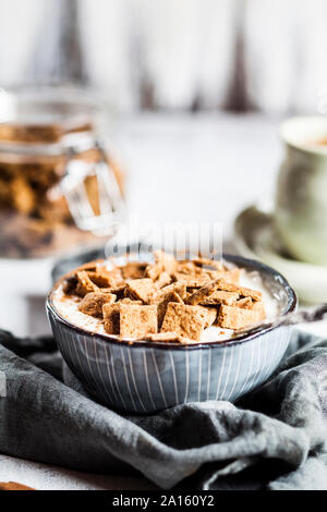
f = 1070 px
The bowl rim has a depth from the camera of 54.5 cm.
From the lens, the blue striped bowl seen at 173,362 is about 54.8 cm away.
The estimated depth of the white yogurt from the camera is 56.3 cm.
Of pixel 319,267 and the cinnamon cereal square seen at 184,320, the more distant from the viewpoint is pixel 319,267.
